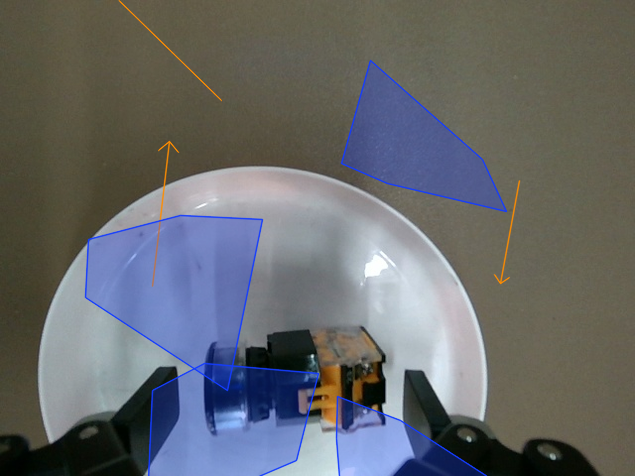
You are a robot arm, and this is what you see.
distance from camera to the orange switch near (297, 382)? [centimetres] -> 14.2 centimeters
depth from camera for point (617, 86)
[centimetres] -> 16.2 centimeters
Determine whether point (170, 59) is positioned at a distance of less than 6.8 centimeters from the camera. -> no
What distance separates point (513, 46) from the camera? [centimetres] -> 16.0 centimeters
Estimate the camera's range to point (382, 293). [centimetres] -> 16.8 centimeters
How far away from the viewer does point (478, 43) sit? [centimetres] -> 16.0 centimeters
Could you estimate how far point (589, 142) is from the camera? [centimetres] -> 16.5 centimeters
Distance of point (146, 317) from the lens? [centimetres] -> 17.1 centimeters
